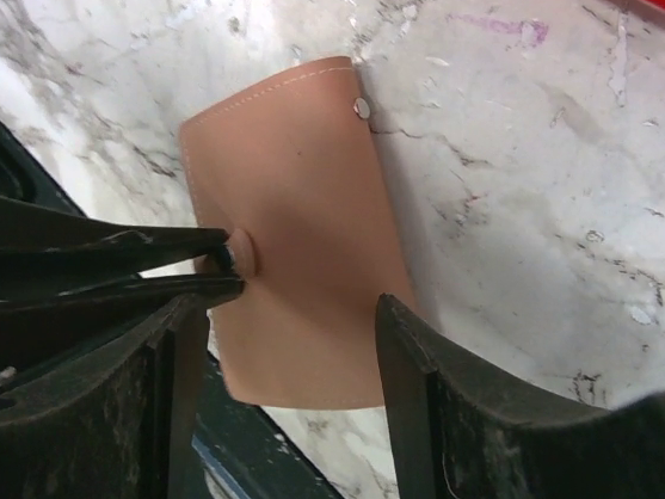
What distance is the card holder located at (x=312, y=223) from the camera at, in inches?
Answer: around 6.3 inches
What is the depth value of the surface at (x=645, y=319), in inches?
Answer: around 5.4 inches
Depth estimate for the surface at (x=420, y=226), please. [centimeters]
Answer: around 16.5 centimeters
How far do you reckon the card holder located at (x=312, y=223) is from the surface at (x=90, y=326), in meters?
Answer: around 0.069 meters
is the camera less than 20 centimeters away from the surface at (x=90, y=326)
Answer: yes
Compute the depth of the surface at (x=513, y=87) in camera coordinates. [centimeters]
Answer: around 13.6 centimeters
